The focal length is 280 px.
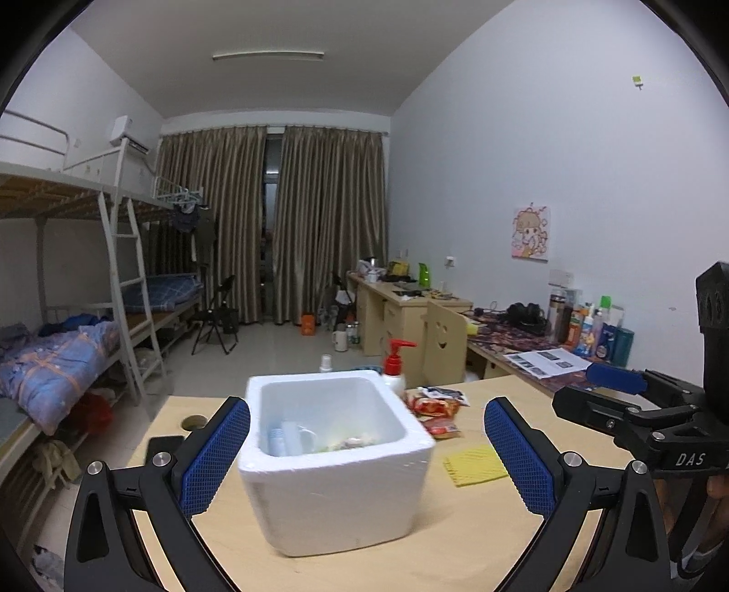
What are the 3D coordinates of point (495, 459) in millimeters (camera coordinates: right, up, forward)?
(216, -240, 393)

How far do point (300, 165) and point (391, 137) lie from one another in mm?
1348

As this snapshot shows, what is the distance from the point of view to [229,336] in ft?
9.969

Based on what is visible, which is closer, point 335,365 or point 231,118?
point 335,365

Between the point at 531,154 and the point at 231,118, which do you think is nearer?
the point at 531,154

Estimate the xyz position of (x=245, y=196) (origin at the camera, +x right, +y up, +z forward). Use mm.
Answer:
(-1578, 1573, 3180)

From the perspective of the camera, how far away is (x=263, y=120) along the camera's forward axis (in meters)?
2.973

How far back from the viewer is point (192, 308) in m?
3.055

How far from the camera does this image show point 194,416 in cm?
46.6

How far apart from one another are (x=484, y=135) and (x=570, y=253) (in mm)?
1133

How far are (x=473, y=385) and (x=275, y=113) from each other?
4.088 metres

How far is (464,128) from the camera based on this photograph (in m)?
1.810

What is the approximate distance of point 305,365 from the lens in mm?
2473

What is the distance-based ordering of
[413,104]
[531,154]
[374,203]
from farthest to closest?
[374,203] > [413,104] > [531,154]

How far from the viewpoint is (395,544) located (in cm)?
25.6

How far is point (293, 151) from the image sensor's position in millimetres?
3171

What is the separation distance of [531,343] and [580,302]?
0.342m

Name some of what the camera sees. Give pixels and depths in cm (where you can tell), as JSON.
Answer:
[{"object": "yellow sponge cloth", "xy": [474, 465], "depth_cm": 39.0}, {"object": "white foam box", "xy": [337, 460], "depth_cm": 20.8}, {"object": "small white bottle", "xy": [326, 362], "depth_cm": 51.4}, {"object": "wooden table", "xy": [410, 560]}]
